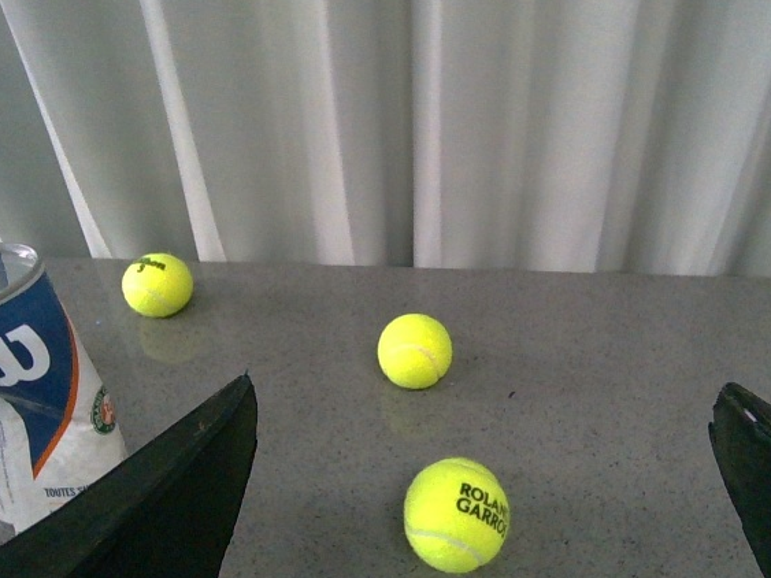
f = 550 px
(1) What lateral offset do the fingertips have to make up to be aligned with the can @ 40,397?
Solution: Probably 7.6 in to the left.
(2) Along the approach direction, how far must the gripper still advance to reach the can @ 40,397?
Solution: 4.6 in in the pointing direction.
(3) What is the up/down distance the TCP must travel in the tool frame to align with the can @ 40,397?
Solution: Around 4.3 in down, I think.
